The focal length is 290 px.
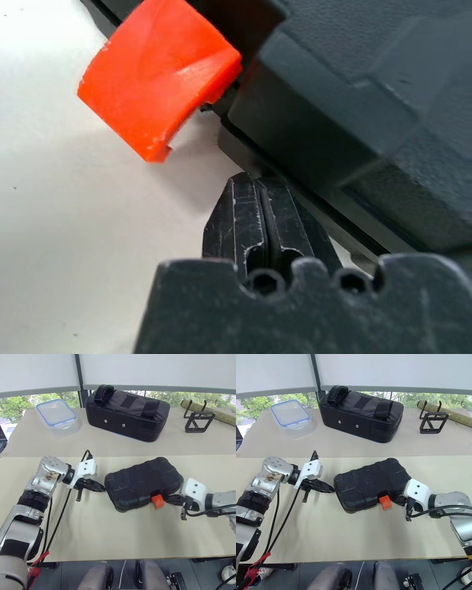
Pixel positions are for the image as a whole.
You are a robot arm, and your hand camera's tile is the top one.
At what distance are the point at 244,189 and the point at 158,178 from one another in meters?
0.05

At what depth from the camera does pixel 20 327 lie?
8.8 centimetres

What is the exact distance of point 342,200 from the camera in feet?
0.24

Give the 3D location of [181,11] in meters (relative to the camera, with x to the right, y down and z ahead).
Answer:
(-0.011, -0.036, 0.064)

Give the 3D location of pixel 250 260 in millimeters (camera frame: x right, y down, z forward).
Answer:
(4, 18, 62)

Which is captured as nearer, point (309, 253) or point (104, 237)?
point (309, 253)

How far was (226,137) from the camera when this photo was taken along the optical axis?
0.328 ft

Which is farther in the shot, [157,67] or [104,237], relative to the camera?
[104,237]

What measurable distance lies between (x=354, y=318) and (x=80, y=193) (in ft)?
0.32

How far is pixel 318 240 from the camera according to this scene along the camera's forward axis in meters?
0.06

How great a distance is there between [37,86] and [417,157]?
13.1 centimetres

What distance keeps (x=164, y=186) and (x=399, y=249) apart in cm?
8.1

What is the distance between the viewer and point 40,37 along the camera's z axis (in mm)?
121

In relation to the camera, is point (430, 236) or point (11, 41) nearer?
point (430, 236)

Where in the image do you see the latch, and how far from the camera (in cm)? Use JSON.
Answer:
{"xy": [158, 92], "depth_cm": 6.5}

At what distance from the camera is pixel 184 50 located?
0.07 meters

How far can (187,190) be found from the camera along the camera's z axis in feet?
0.38

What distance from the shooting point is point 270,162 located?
0.09 meters
